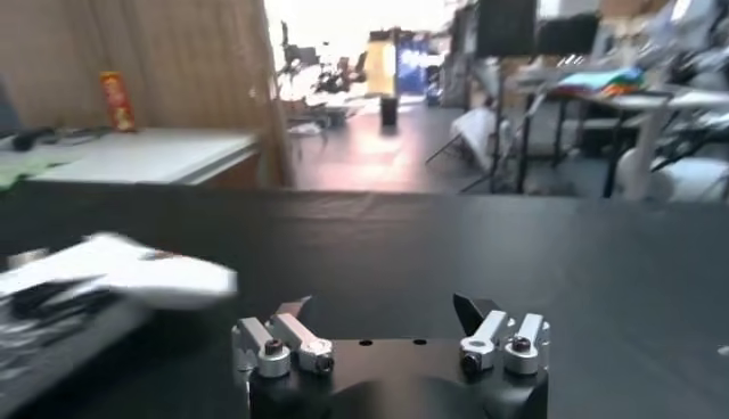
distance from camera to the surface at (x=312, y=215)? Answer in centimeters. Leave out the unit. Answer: 58
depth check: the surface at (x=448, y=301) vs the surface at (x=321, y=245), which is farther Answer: surface at (x=321, y=245)
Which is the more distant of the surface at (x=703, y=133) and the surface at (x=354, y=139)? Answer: surface at (x=354, y=139)
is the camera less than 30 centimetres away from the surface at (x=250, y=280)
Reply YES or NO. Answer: NO.
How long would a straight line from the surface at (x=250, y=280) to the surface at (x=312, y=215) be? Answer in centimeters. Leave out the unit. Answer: 17
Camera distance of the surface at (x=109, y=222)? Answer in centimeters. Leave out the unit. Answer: 60
